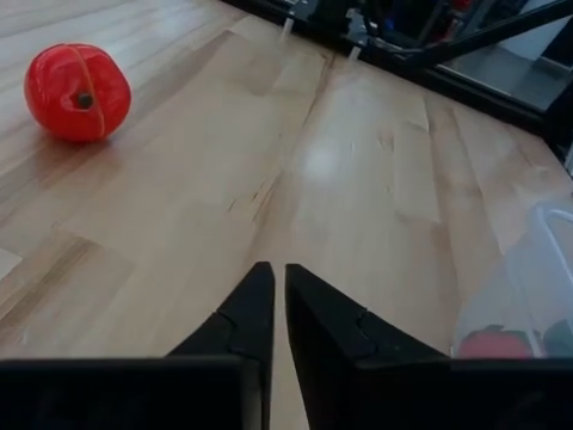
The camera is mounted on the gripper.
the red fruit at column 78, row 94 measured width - 5.9 centimetres
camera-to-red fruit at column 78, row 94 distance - 21.8 centimetres
